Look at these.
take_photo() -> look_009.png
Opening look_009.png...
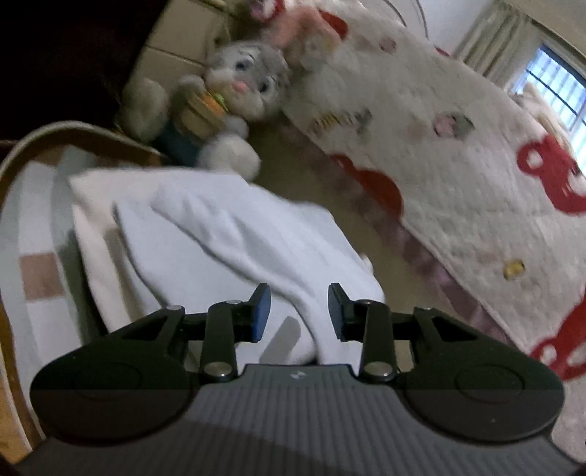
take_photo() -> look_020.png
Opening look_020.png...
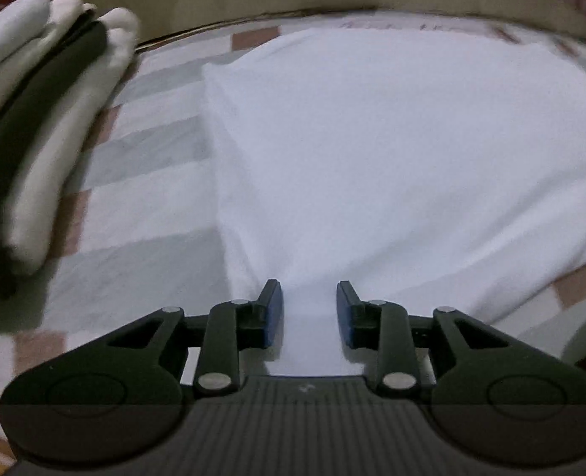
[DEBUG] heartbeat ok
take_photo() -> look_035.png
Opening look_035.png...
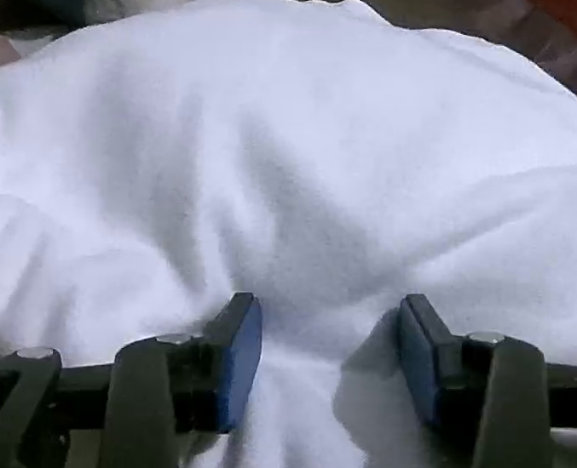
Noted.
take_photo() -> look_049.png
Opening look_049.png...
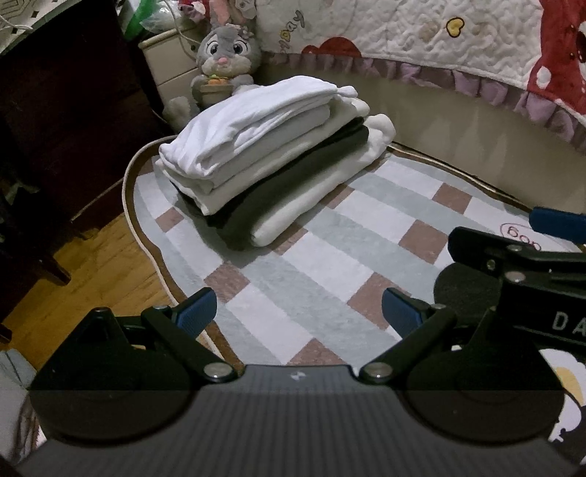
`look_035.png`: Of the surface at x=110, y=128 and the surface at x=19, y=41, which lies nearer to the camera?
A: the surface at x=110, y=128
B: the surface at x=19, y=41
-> A: the surface at x=110, y=128
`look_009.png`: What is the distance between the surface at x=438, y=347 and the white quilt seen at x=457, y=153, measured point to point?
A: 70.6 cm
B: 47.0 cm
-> B: 47.0 cm
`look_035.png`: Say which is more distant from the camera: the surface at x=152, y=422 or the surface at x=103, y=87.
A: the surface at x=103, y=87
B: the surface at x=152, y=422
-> A: the surface at x=103, y=87
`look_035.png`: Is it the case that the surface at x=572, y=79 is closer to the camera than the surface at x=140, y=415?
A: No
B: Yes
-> A: No
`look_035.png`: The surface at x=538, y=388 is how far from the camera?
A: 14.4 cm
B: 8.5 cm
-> B: 8.5 cm
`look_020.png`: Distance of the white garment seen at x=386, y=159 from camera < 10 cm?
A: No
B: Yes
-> A: No
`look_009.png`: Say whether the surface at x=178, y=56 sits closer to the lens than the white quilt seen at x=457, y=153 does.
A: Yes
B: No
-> B: No
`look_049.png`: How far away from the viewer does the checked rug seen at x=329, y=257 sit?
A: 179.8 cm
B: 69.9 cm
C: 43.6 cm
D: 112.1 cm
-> C: 43.6 cm
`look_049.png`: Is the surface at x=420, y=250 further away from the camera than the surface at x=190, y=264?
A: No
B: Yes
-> A: No
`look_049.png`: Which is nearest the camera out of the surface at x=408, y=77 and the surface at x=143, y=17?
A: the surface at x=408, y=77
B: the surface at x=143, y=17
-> A: the surface at x=408, y=77
